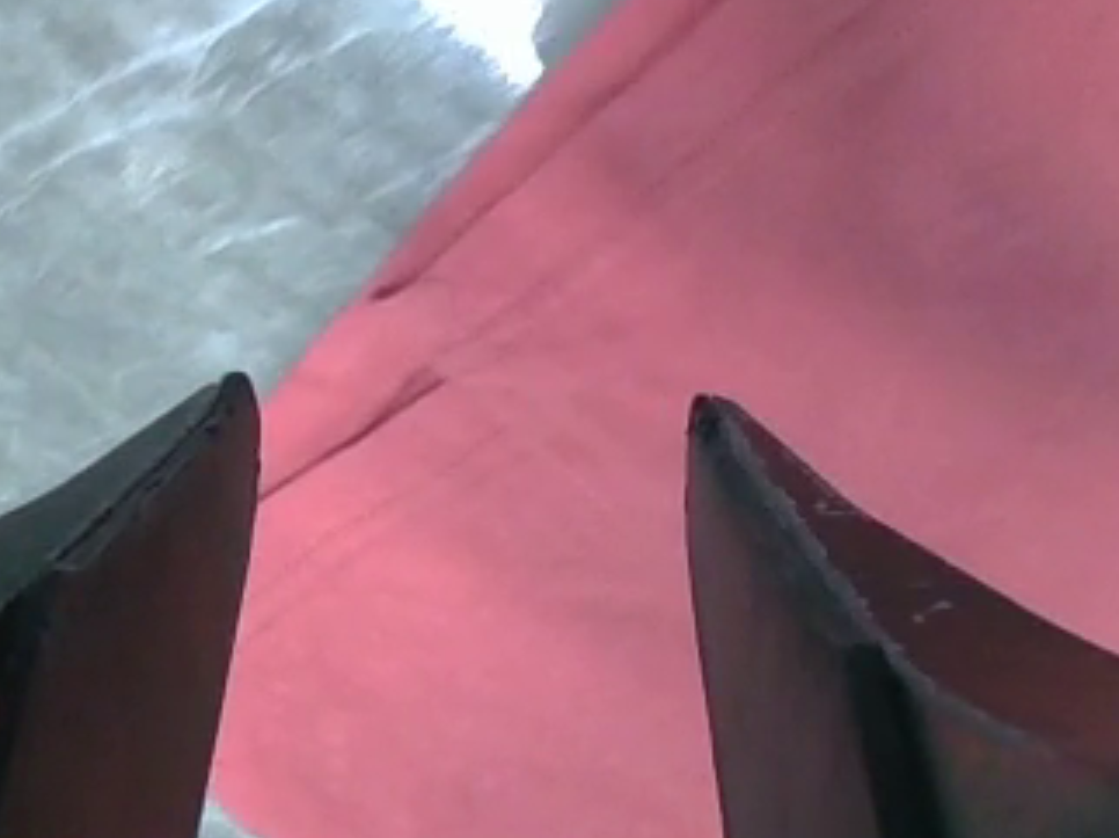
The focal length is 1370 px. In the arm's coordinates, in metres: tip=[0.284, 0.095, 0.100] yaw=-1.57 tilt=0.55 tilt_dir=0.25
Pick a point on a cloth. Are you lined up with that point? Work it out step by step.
Cloth: pixel (933, 165)
Where the gripper would land: (570, 186)
Error right in the image ~ 0.059 m
Error up in the image ~ 0.007 m
Image right, in the arm's axes = (cos(yaw), sin(yaw)) = (cos(-1.57), sin(-1.57)) = (0.001, -1.000)
Image up, in the arm's axes = (-sin(yaw), cos(yaw)) = (1.000, 0.001)
Move = error right * image right + error up * image up = 0.059 * (0.001, -1.000) + 0.007 * (1.000, 0.001) = (0.007, -0.059) m
Target = tip + move = (0.284, 0.095) + (0.007, -0.059) = (0.291, 0.036) m
Length of the move = sqrt(0.007**2 + (-0.059)**2) = 0.059 m
Lined up (within 0.02 m)? 0.059 >= 0.02, so no
